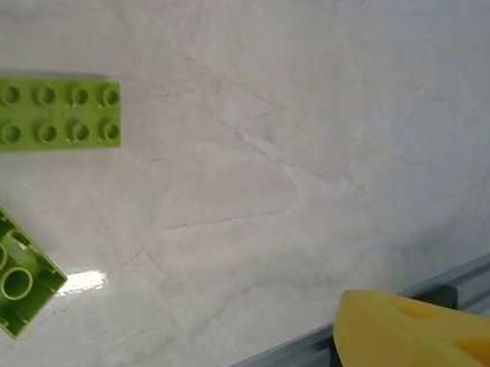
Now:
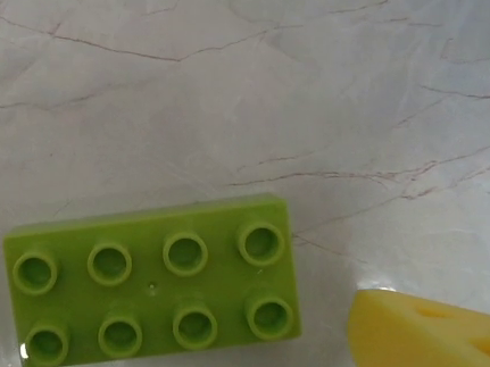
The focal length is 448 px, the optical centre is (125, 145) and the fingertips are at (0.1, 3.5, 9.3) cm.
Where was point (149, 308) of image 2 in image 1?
[62, 121]
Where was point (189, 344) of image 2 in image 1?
[78, 140]
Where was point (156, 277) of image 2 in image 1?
[66, 106]
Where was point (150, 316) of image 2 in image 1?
[62, 124]
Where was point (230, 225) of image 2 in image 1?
[99, 87]
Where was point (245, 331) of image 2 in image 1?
[102, 136]
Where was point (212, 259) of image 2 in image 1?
[91, 101]
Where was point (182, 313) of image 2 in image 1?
[77, 124]
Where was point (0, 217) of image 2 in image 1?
out of view
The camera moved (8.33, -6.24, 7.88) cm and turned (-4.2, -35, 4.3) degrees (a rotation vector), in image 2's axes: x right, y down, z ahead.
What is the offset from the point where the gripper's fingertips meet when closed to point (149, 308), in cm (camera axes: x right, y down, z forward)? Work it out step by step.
Same point in image 1: (62, 121)
Lens distortion: small
Corrected for the turn = (62, 121) rotated by (4.2, 35, -4.3) degrees = (350, 76)
Parallax in y = 76 - 308 = -232 px
Pixels from centre = 76 - 145 = -69 px
Depth = (focal length * move down - pixels from centre * move ahead) / parallax = (448 * (-6.24) - (-69) * 7.88) / (-232) = (-2795.52 - (-543.72)) / (-232) = -2251.8 / (-232) = 9.7 cm
Right of the camera = (x - centre x) * depth / focal length = (149 - 125) * 9.7 / 448 = 0.5 cm
Down from the camera = (y - centre y) * depth / focal length = (308 - 145) * 9.7 / 448 = 3.5 cm
From the fingertips = (right, down, depth) - fingertips = (0.5, 3.5, 9.7) - (0.1, 3.5, 9.3) = (0.4, 0.0, 0.4) cm
Between the fingers? yes
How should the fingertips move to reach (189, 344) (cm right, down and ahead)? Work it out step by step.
Same point in image 1: (78, 140)
Lens distortion: small
Corrected for the turn = (78, 140) rotated by (4.2, 35, -4.3) degrees = (372, 95)
Parallax in y = 95 - 344 = -249 px
Pixels from centre = 95 - 145 = -50 px
Depth = (focal length * move down - pixels from centre * move ahead) / parallax = (448 * (-6.24) - (-50) * 7.88) / (-249) = (-2795.52 - (-394)) / (-249) = -2401.52 / (-249) = 9.6 cm
Right of the camera = (x - centre x) * depth / focal length = (189 - 125) * 9.6 / 448 = 1.4 cm
Down from the camera = (y - centre y) * depth / focal length = (344 - 145) * 9.6 / 448 = 4.3 cm
From the fingertips = (right, down, depth) - fingertips = (1.4, 4.3, 9.6) - (0.1, 3.5, 9.3) = (1.3, 0.8, 0.3) cm
Between the fingers? yes
